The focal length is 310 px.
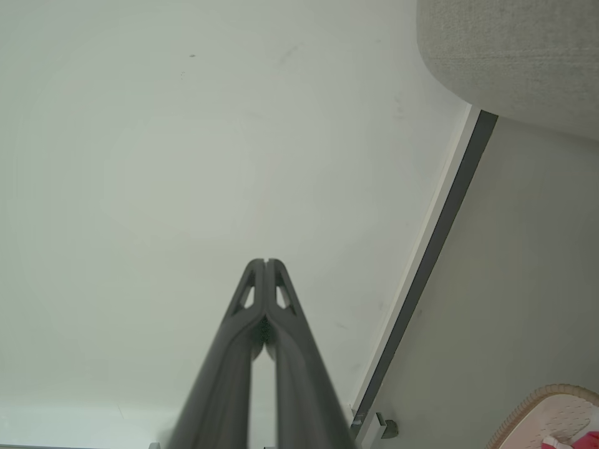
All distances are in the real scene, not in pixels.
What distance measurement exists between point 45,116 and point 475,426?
1027 mm

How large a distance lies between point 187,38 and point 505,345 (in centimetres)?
78.2

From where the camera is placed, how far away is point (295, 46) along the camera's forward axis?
1.764ft

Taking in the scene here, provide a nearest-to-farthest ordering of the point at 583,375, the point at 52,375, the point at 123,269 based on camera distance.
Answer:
the point at 583,375, the point at 123,269, the point at 52,375

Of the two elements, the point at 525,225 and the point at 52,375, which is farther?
the point at 52,375

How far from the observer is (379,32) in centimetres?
55.0

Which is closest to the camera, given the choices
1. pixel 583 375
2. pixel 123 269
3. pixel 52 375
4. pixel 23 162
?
pixel 583 375

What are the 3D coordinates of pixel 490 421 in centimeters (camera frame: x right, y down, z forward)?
(37.0, 38.3, 58.7)

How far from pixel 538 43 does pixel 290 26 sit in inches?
16.46

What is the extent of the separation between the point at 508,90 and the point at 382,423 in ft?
2.901

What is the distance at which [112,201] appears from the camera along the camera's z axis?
60.0cm

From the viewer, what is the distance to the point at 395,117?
62.0cm

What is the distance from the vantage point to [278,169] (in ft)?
2.059

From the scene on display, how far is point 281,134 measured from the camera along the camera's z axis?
1.963ft

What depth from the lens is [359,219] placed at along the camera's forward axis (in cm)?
71.0

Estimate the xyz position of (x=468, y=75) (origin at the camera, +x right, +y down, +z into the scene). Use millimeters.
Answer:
(148, -131, 290)

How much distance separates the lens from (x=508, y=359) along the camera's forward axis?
0.572 metres

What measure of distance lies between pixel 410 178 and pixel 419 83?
182 mm

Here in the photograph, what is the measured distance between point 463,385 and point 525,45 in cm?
68.4

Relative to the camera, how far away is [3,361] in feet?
2.357

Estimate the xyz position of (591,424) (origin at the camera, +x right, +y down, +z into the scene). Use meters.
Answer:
(0.364, 0.249, 0.374)

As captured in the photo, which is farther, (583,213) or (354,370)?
(354,370)
